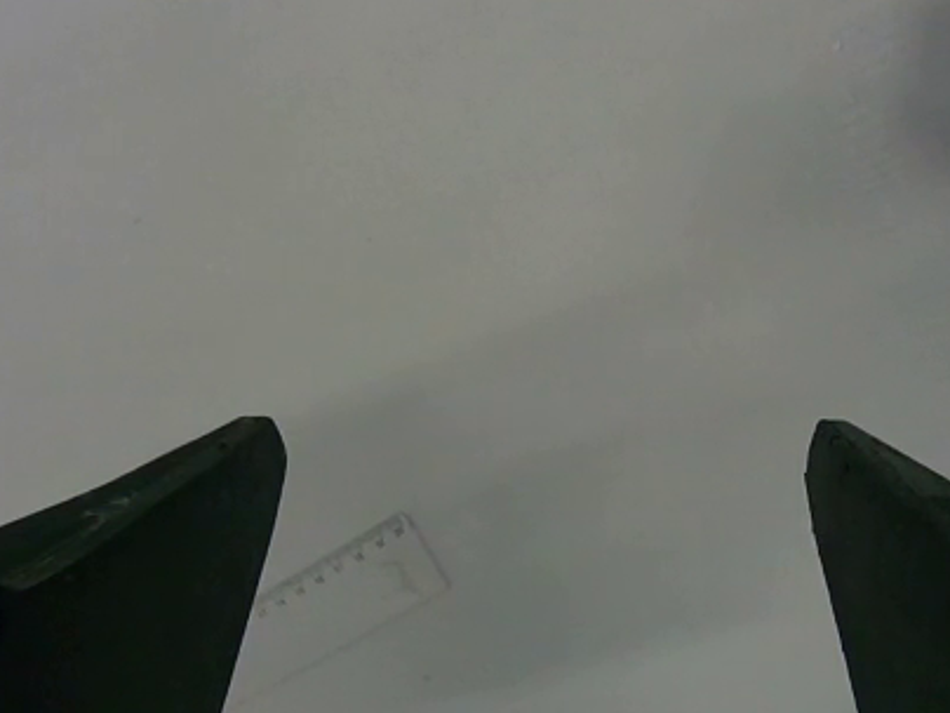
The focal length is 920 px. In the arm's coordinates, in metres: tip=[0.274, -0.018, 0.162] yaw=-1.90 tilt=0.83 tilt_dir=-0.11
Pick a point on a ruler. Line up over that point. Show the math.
Ruler: at (377, 575)
Going straight down, the gripper lands at: (672, 346)
Error right in the picture ≈ -0.112 m
Error up in the picture ≈ -0.088 m
Picture right, in the arm's axes = (cos(yaw), sin(yaw)) = (cos(-1.90), sin(-1.90)) = (-0.323, -0.946)
Picture up, in the arm's axes = (-sin(yaw), cos(yaw)) = (0.946, -0.323)
Move = error right * picture right + error up * picture up = -0.112 * (-0.323, -0.946) + (-0.088) * (0.946, -0.323) = (-0.047, 0.134) m
New position = tip + move = (0.274, -0.018) + (-0.047, 0.134) = (0.227, 0.116) m
Length of the move = sqrt((-0.047)^2 + 0.134^2) = 0.142 m
Lined up already (within 0.02 m)? 0.142 >= 0.02, so no
